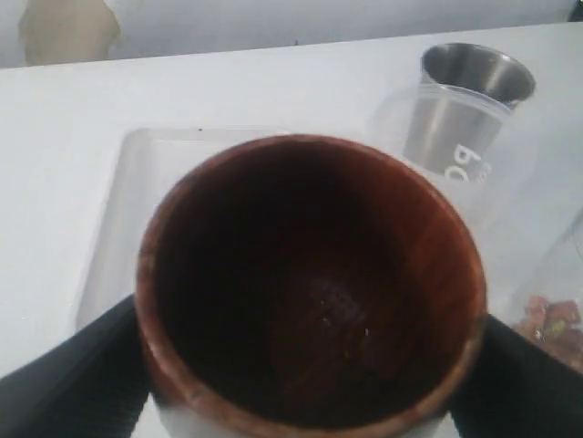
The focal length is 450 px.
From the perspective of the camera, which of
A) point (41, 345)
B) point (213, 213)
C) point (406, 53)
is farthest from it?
point (406, 53)

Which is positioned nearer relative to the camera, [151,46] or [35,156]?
[35,156]

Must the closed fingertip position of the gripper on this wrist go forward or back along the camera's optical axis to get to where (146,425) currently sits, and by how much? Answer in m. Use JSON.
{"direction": "forward", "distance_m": 0.158}

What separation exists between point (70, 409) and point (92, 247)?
1.051 ft

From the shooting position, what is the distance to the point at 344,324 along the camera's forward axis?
13.4 cm

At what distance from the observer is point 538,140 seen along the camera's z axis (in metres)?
0.53

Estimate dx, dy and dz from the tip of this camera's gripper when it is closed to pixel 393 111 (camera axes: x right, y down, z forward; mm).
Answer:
(72, -94, 201)

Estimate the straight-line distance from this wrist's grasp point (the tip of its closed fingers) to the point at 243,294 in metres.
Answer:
0.02

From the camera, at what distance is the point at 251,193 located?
0.366 ft

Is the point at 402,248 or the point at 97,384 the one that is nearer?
the point at 97,384

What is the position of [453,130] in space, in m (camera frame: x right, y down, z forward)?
(0.121, -0.051, 0.336)

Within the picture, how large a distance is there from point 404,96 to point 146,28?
1.280ft

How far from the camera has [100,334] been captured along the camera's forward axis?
0.09 metres

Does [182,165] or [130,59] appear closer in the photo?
[182,165]

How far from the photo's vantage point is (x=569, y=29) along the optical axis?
0.75 meters

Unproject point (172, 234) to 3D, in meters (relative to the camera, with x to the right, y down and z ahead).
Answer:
(-0.025, 0.007, 0.095)

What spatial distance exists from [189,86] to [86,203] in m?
0.21

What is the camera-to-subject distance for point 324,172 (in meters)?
0.11

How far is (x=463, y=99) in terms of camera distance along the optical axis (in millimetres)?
337

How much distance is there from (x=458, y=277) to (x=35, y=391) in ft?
0.26

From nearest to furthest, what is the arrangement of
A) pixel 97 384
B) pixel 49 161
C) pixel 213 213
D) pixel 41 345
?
1. pixel 97 384
2. pixel 213 213
3. pixel 41 345
4. pixel 49 161

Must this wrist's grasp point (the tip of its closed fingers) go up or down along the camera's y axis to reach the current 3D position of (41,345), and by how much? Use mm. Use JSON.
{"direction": "down", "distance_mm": 70}

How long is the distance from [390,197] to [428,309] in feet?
0.09

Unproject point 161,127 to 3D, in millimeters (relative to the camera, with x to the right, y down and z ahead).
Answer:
(-138, -77, 483)

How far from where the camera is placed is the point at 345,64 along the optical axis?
614mm

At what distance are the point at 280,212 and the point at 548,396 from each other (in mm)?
70

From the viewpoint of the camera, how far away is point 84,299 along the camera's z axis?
334mm
